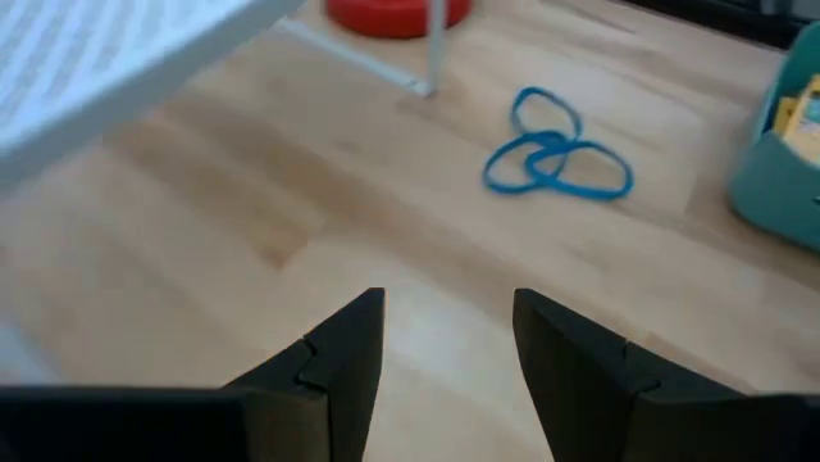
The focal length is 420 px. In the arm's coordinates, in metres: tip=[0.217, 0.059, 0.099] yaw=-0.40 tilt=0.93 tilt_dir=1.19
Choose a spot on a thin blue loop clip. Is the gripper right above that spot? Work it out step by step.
Thin blue loop clip: at (556, 145)
Where the gripper would land: (438, 397)
Gap right in the picture: about 0.092 m
Gap up in the picture: about 0.172 m
Picture right, in the arm's axes = (cos(yaw), sin(yaw)) = (cos(-0.40), sin(-0.40)) = (0.921, -0.389)
Picture up, in the arm's axes = (-sin(yaw), cos(yaw)) = (0.389, 0.921)
Move = gap right * picture right + gap up * picture up = 0.092 * (0.921, -0.389) + 0.172 * (0.389, 0.921) = (0.152, 0.123) m
Goal = tip + move = (0.217, 0.059) + (0.152, 0.123) = (0.369, 0.182) m
Distance to move = sqrt(0.152^2 + 0.123^2) = 0.196 m
Lined up (within 0.02 m)? 0.196 >= 0.02, so no
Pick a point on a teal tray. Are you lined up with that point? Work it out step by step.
Teal tray: at (775, 180)
Where the gripper would land: (438, 397)
Gap right in the picture: about 0.192 m
Gap up in the picture: about 0.107 m
Picture right, in the arm's axes = (cos(yaw), sin(yaw)) = (cos(-0.40), sin(-0.40)) = (0.921, -0.389)
Picture up, in the arm's axes = (-sin(yaw), cos(yaw)) = (0.389, 0.921)
Move = gap right * picture right + gap up * picture up = 0.192 * (0.921, -0.389) + 0.107 * (0.389, 0.921) = (0.218, 0.024) m
Goal = tip + move = (0.217, 0.059) + (0.218, 0.024) = (0.435, 0.083) m
Distance to move = sqrt(0.218^2 + 0.024^2) = 0.219 m
Lined up (within 0.02 m)? 0.219 >= 0.02, so no
